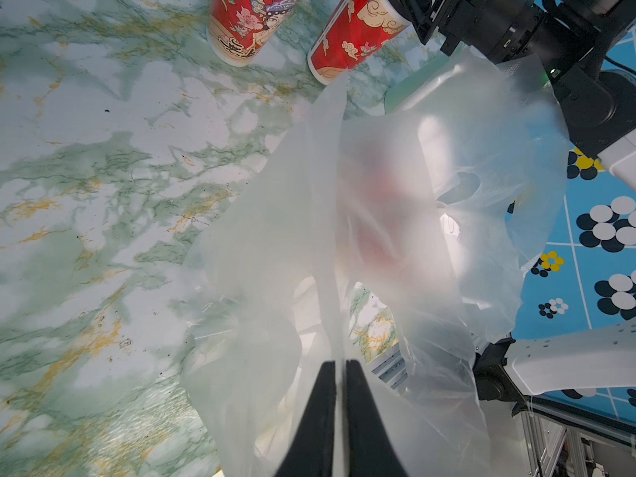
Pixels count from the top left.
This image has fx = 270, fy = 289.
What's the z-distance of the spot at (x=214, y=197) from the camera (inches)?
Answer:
I'd estimate 13 in.
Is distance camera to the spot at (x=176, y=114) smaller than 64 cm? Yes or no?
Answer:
Yes
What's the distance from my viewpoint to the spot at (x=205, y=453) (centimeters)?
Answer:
Roughly 30 cm.
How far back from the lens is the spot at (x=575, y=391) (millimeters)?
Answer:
I'd estimate 633 mm.
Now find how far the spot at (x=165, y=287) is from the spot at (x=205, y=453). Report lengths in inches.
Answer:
roughly 7 in
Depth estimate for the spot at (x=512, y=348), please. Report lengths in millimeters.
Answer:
It's about 418 mm away.
